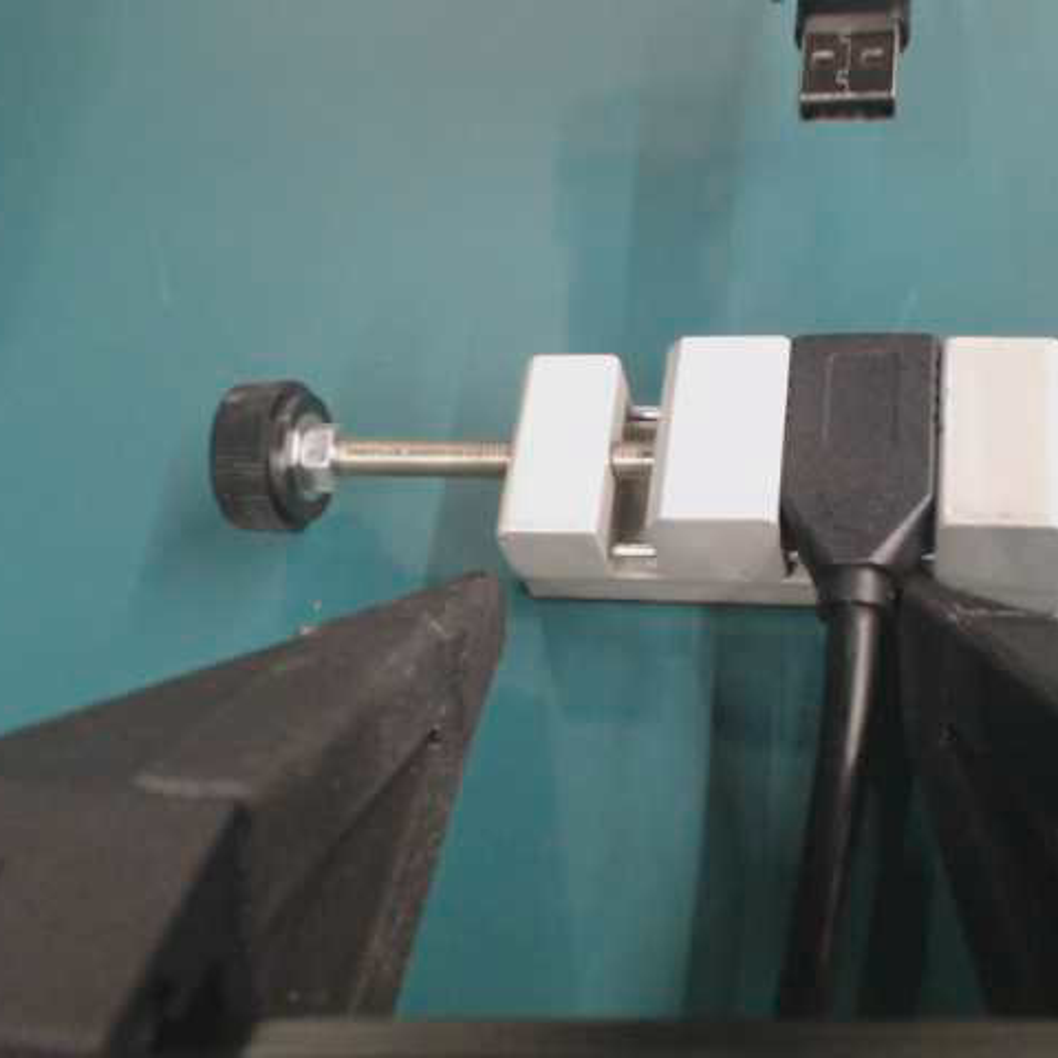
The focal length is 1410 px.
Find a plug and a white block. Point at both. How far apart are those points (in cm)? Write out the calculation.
Plug: pixel (856, 54), depth: about 14.7 cm
White block: pixel (719, 452), depth: about 14.6 cm
Offset in the image plane: about 4.4 cm
Depth offset = 14.7 - 14.6 = 0.1 cm
Total distance = sqrt(offset in the image plane^2 + depth offset^2) = sqrt(4.4^2 + 0.1^2) = 4.4 cm
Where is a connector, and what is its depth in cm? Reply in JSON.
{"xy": [862, 430], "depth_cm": 14.4}
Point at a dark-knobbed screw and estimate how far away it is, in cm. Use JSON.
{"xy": [267, 452], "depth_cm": 16.0}
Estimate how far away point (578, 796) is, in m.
0.16
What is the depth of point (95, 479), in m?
0.19
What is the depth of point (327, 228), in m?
0.20
